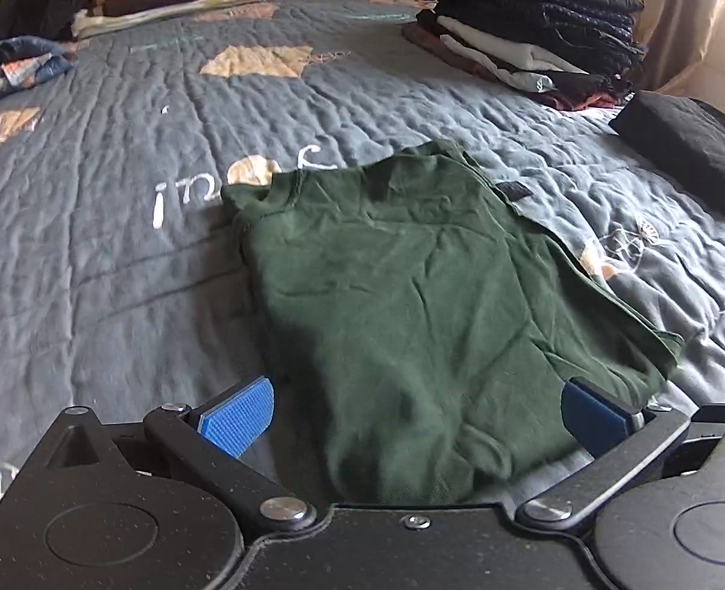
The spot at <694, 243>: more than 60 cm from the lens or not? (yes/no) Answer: No
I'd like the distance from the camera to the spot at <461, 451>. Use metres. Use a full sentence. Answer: The z-distance from the camera to the spot at <461, 451> is 0.212 m.
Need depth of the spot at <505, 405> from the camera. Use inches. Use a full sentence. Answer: The camera is separated from the spot at <505, 405> by 9.2 in.
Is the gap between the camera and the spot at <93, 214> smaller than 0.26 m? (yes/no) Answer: No
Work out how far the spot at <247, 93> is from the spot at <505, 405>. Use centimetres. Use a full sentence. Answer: The straight-line distance between the spot at <247, 93> and the spot at <505, 405> is 57.1 cm.
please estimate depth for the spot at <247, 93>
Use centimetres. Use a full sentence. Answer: Seen from the camera, the spot at <247, 93> lies at a depth of 60.3 cm.
